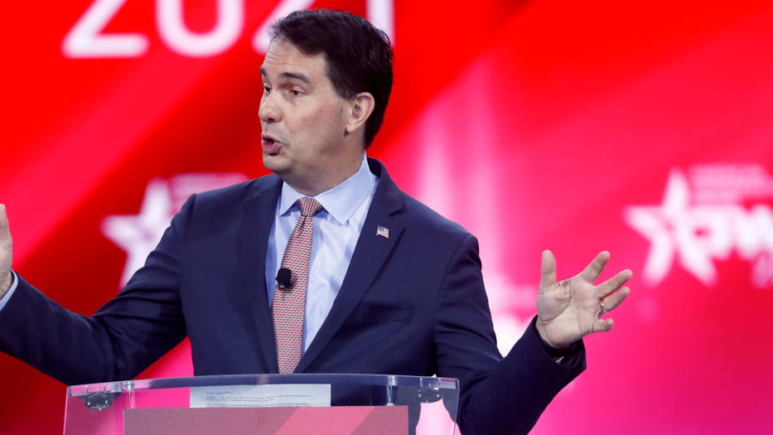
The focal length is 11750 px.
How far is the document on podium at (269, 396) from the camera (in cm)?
1666.9
